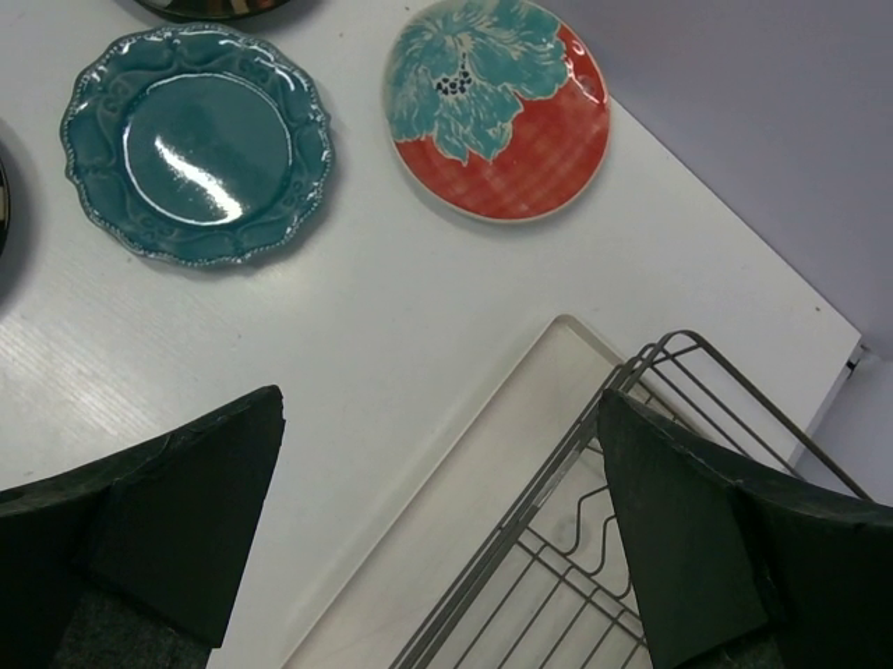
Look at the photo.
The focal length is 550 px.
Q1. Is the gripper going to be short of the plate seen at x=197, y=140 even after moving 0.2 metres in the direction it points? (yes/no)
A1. yes

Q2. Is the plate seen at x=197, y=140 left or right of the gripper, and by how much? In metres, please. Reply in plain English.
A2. The TCP must translate sideways to align with the plate seen at x=197, y=140, by 0.213 metres left.

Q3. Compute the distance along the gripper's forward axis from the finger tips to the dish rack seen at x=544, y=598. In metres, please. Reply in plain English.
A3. The gripper's remaining advance to be level with the dish rack seen at x=544, y=598 is 0.042 metres.

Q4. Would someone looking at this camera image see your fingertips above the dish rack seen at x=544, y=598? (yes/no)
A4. Yes.

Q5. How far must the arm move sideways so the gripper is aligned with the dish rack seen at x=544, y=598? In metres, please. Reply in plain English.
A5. To line the gripper up with the dish rack seen at x=544, y=598, it needs to move 0.079 metres right.

